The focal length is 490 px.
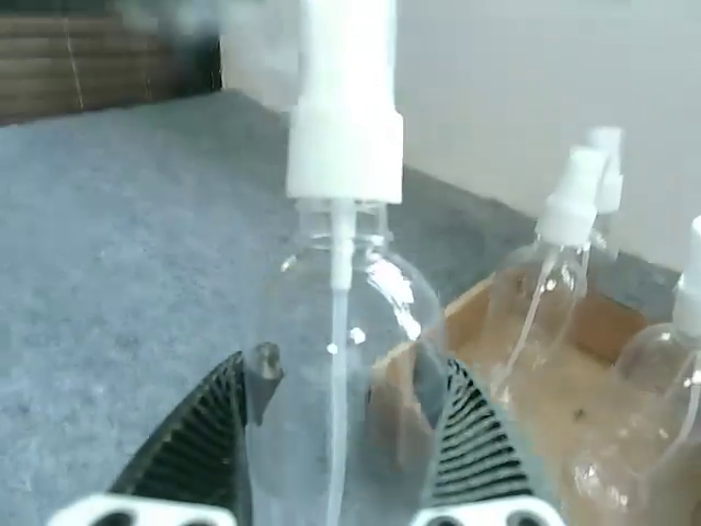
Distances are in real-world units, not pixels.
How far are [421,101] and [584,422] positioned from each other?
0.34m

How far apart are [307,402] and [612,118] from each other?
0.39m

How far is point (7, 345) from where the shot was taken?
0.925ft

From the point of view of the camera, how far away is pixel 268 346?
0.10 meters

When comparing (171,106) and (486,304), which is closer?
(486,304)

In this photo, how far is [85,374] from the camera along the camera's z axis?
0.27 m

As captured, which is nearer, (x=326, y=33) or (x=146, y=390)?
(x=326, y=33)

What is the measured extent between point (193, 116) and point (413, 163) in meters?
0.28

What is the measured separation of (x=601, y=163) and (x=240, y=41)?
55.9cm

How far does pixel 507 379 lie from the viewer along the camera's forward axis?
0.958ft

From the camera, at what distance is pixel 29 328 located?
29.5 cm

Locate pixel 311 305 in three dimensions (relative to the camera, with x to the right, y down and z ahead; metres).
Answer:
(-0.010, 0.008, 0.096)

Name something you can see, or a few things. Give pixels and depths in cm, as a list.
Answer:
- bottle (341,318): 9.4 cm

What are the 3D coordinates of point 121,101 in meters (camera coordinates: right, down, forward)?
(-0.316, -0.212, 0.648)

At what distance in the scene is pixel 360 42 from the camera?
9.2cm

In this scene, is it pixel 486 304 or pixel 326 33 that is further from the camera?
pixel 486 304

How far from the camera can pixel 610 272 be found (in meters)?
0.40

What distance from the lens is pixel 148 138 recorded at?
539 millimetres
